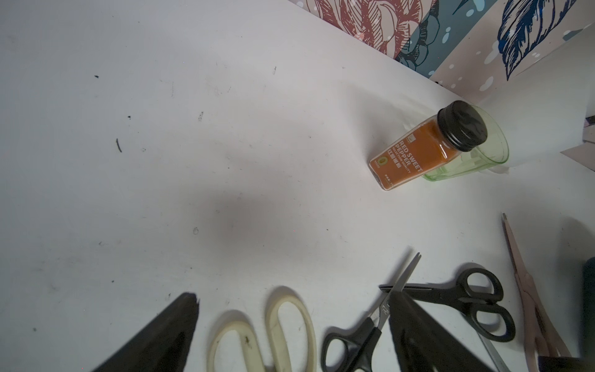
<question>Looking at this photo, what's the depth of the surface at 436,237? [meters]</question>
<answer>0.269 m.</answer>
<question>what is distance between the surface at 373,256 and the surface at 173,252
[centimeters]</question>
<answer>19.5 cm.</answer>
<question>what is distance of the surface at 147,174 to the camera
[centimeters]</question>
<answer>18.3 cm.</answer>
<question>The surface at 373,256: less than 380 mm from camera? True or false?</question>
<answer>True.</answer>
